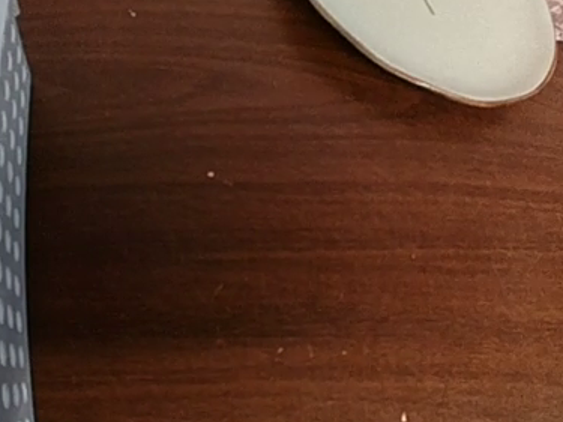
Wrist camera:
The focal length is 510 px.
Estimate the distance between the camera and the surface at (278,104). 0.267 m.
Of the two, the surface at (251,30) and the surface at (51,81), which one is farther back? The surface at (251,30).
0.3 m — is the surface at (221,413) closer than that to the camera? Yes.
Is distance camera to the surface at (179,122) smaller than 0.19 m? No.
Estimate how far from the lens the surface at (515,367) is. 0.252 m.
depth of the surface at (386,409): 0.227 m.
